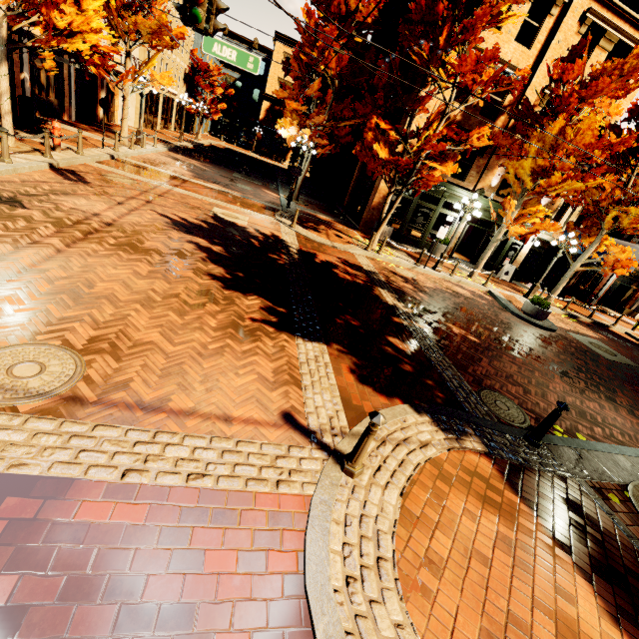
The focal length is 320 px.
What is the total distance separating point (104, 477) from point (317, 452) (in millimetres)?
2154

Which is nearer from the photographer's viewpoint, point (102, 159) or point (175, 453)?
point (175, 453)

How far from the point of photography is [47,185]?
8.67 meters

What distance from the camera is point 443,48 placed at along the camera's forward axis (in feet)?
35.4

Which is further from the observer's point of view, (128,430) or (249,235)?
(249,235)

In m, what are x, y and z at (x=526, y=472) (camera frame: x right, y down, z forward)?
(3.04, 2.25, 4.68)

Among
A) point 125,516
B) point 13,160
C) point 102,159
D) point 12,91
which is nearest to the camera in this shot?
point 125,516

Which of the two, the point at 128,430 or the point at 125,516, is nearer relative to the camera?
the point at 125,516

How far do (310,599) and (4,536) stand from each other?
7.55 feet

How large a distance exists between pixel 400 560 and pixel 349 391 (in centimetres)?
238

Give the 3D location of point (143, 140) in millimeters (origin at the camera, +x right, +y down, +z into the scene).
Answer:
(-10057, -10228, 18234)

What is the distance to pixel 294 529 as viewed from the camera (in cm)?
300

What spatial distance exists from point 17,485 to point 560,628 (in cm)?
489

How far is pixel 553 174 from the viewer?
13422mm

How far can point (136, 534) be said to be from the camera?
2.57m

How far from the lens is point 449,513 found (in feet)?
12.2

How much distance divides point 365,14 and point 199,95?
97.5 feet

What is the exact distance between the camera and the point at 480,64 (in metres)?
10.3

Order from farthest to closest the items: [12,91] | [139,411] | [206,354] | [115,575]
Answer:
[12,91]
[206,354]
[139,411]
[115,575]

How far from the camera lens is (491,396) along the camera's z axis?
21.5ft

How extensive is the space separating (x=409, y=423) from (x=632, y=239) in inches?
1103

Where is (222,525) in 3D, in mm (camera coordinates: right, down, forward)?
(-862, 1826, 2830)

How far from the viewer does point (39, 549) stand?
7.55 feet
